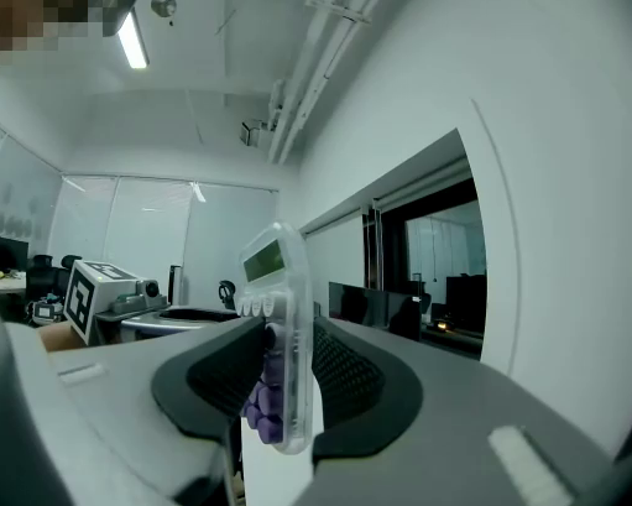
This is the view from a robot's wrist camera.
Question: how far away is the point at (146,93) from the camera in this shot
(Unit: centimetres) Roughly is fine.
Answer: 165

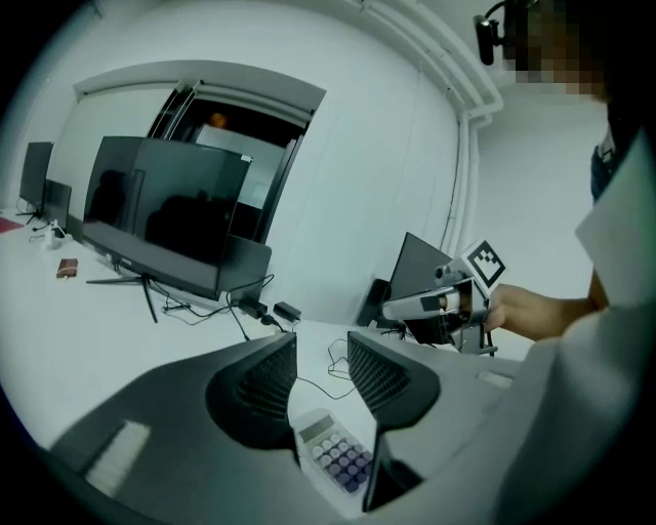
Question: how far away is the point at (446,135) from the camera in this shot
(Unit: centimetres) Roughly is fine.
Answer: 84

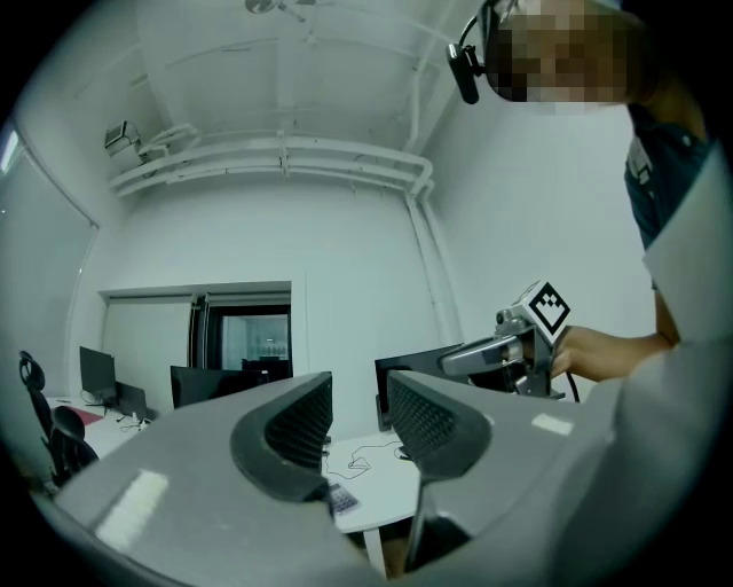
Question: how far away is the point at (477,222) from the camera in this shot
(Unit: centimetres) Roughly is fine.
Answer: 120

